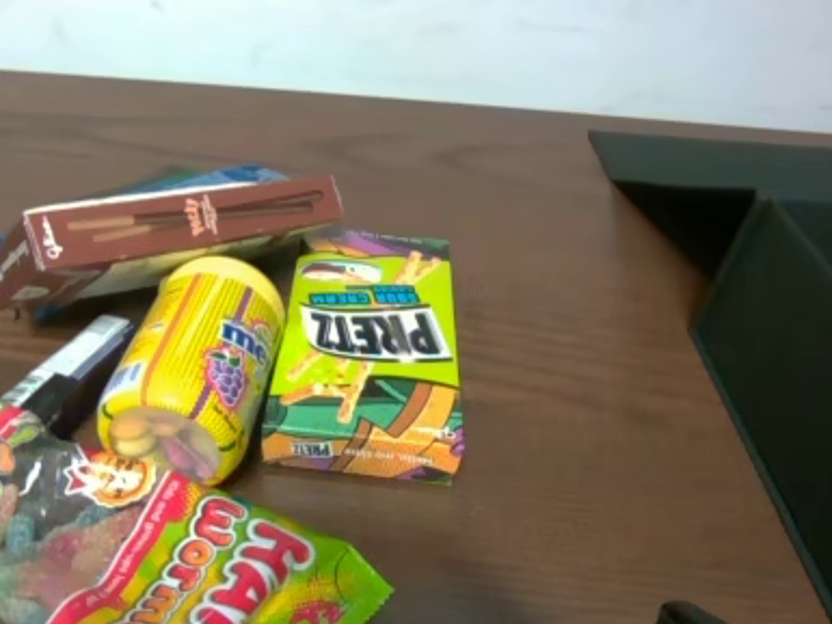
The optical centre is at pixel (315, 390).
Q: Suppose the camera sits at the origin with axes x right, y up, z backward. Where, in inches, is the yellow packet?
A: -1.8, 0.4, -9.9
